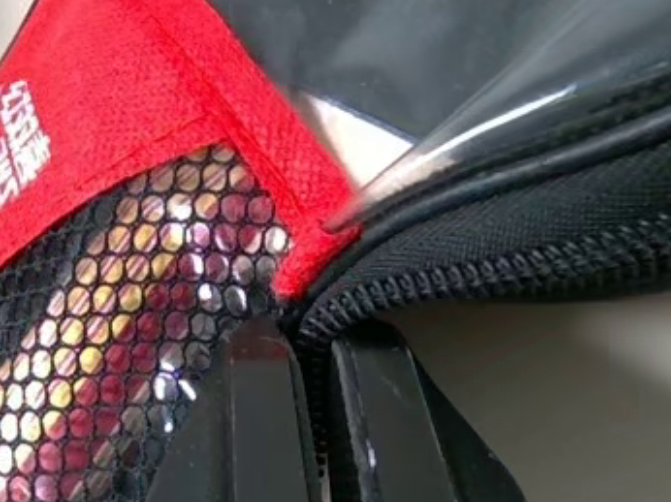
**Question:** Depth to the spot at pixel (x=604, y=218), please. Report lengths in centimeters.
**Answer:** Looks like 7.1 cm.

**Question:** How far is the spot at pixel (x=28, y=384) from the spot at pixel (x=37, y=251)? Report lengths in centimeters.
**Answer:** That's roughly 2.1 cm.

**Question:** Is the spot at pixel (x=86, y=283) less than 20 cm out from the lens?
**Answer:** yes

